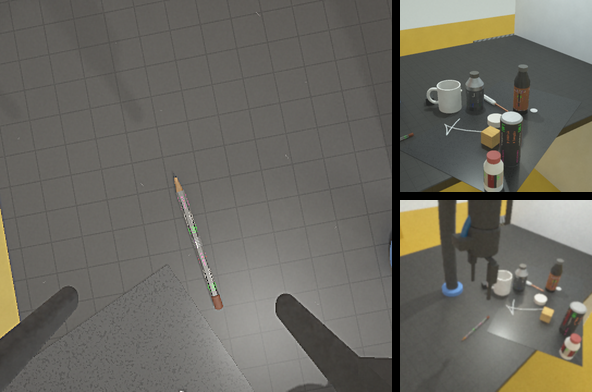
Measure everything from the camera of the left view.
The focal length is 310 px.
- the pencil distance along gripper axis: 0.189 m
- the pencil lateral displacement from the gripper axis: 0.021 m to the right
